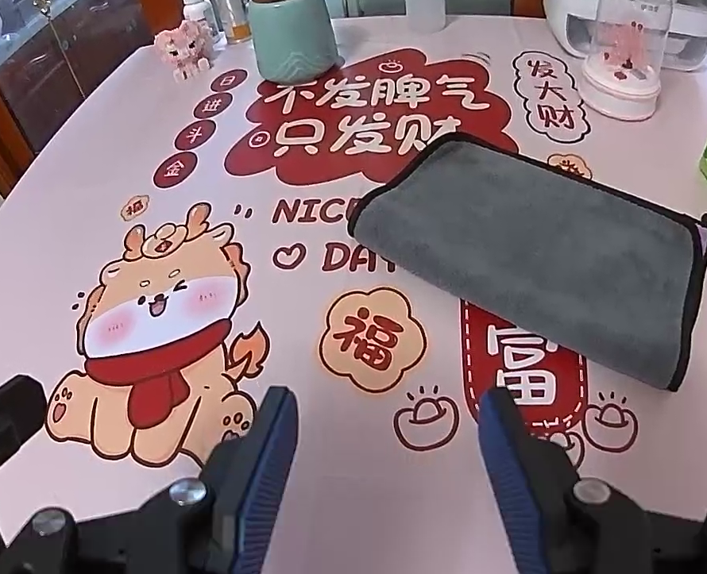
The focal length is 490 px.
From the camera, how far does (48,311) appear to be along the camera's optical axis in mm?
437

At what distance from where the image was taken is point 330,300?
0.40 m

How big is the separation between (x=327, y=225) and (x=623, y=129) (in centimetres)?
36.4

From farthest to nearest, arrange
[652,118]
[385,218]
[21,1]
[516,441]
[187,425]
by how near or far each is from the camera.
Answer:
[21,1], [652,118], [385,218], [187,425], [516,441]

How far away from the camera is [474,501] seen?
0.941 ft

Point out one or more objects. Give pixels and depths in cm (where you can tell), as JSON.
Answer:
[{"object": "pink toy", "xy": [185, 48], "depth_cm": 65.6}, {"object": "teal jar", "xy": [295, 36], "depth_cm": 55.7}, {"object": "glass dome ornament", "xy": [624, 52]}]

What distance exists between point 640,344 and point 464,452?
0.491ft

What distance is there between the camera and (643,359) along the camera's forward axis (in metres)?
0.30

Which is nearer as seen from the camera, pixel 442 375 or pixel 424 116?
pixel 442 375

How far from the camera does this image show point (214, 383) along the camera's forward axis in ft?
1.20

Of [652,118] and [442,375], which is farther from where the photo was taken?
[652,118]

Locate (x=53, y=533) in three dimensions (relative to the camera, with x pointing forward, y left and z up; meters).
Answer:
(0.066, 0.054, -0.044)

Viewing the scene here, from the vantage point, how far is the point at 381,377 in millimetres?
351

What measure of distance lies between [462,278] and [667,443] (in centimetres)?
20.3

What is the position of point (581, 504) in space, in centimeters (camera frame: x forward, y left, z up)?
(7.3, -3.9, -3.9)

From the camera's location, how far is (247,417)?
1.132ft

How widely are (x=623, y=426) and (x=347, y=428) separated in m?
0.20

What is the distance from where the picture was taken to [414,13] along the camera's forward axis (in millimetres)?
659
